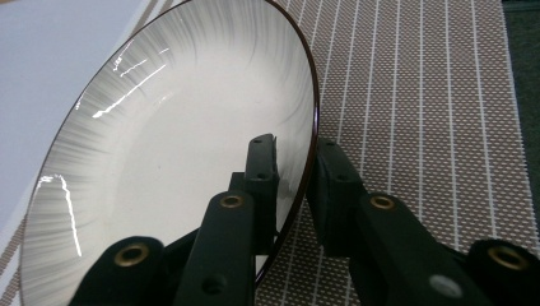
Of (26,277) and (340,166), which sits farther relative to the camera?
(26,277)

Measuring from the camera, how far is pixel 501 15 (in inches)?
5.82

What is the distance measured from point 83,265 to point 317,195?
13.6cm

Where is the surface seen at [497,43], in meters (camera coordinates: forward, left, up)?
(0.141, -0.117, 0.056)

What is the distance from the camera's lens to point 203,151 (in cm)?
16.1

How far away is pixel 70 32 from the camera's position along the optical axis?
31.5 centimetres

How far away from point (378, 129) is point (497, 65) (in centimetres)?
6.6

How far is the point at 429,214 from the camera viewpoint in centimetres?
11.5

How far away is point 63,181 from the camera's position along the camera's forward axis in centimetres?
16.9

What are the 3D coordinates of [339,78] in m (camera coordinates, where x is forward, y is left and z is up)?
(0.162, -0.041, 0.043)

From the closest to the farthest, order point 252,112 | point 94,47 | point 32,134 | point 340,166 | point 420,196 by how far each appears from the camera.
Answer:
point 340,166 → point 420,196 → point 252,112 → point 32,134 → point 94,47

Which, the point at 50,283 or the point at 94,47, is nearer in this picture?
the point at 50,283

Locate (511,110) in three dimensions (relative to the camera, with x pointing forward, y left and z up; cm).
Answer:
(12.5, -11.0, 1.9)

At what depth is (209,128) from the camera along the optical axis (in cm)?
16.3

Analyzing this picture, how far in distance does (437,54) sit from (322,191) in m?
0.12

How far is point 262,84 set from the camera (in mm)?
144

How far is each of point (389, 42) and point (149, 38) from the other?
0.15 m

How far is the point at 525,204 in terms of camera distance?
10.7 cm

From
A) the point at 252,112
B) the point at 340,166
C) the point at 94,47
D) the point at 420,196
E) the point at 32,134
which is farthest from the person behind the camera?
the point at 94,47

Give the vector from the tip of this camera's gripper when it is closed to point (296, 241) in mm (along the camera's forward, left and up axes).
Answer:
(15, -3, -34)

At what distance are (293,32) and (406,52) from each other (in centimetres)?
7.8

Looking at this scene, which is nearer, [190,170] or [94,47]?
[190,170]

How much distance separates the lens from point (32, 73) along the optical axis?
0.30 meters

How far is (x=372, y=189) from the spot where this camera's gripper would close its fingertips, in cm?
4.3

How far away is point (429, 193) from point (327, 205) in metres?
0.07

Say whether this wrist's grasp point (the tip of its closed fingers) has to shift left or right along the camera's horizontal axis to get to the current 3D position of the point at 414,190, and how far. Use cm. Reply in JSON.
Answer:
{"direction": "right", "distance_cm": 5.5}

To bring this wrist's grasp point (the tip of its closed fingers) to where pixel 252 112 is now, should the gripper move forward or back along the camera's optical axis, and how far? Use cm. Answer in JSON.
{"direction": "forward", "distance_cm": 3.3}
